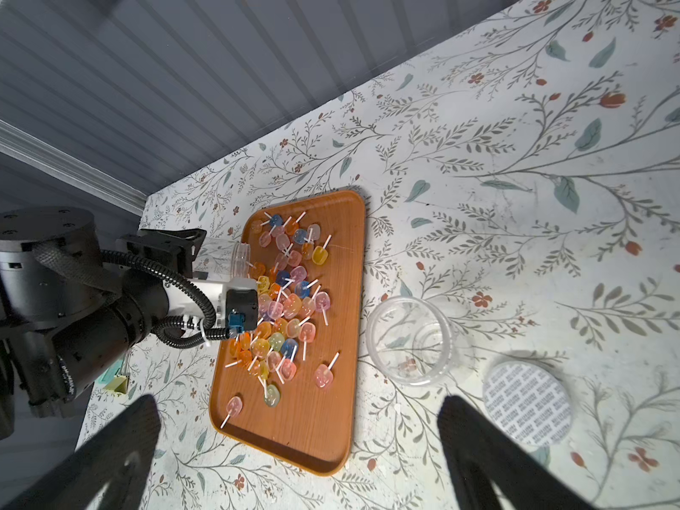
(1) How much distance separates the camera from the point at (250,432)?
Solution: 35.0 cm
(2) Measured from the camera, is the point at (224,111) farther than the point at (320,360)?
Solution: yes
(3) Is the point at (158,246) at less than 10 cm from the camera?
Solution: no
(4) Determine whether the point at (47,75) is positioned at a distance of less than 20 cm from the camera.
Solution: no
